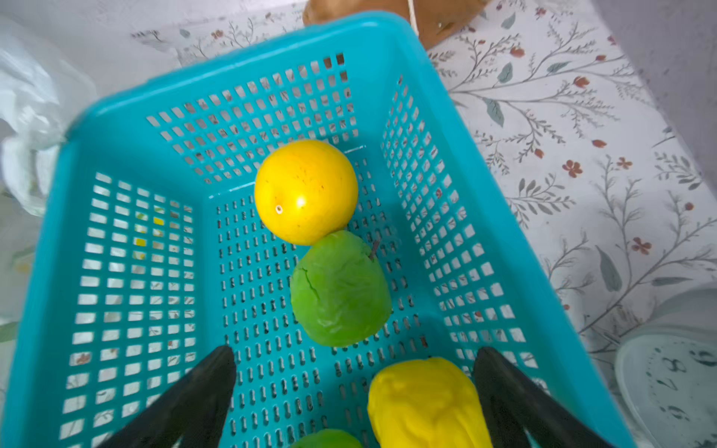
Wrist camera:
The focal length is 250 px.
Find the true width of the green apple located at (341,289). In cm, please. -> 7.1 centimetres
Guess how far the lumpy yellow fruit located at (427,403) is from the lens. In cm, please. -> 14.0 centimetres
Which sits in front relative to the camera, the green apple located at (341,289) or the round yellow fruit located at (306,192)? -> the green apple
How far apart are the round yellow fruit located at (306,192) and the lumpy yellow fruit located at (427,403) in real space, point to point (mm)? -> 153 millimetres
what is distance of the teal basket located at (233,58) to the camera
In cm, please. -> 19.1 centimetres
